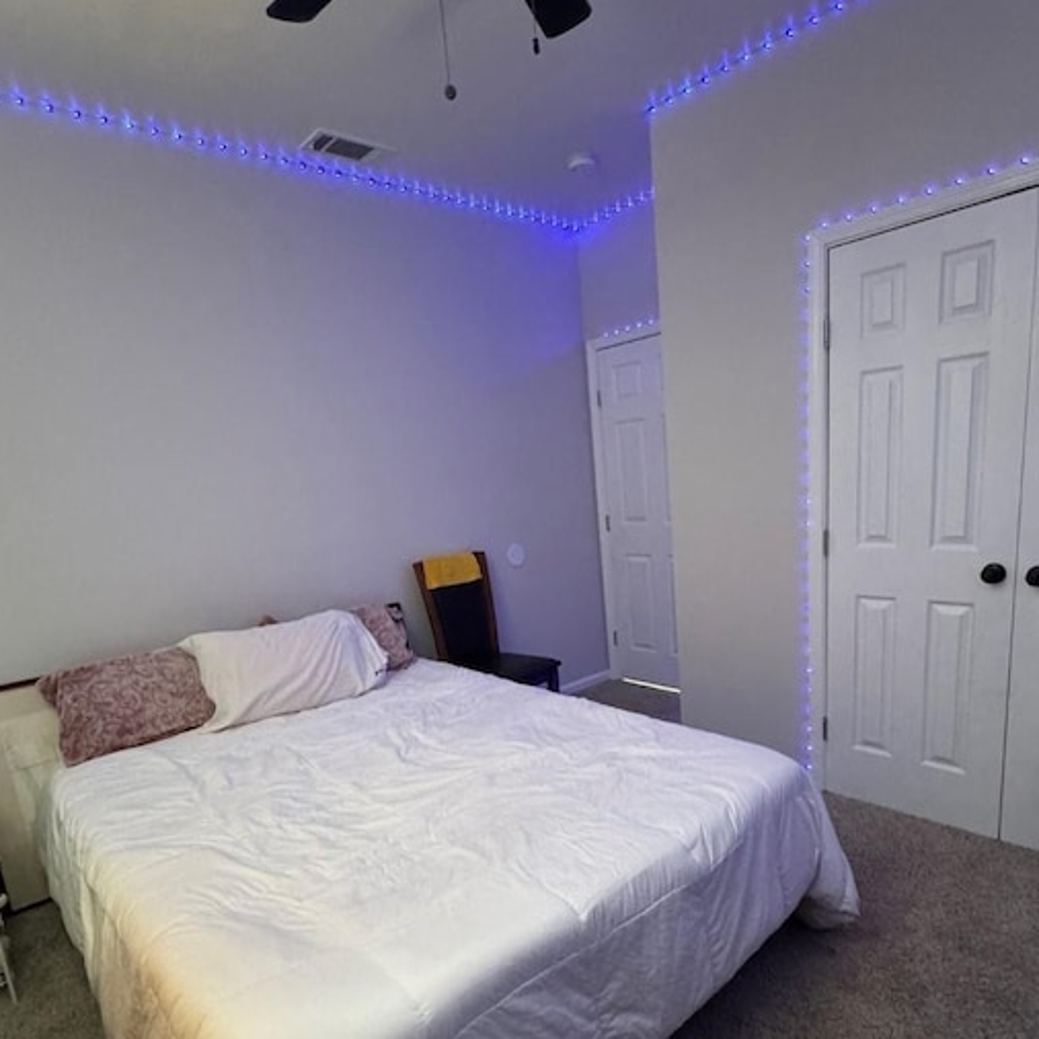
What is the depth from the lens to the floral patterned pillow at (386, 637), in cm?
316.0
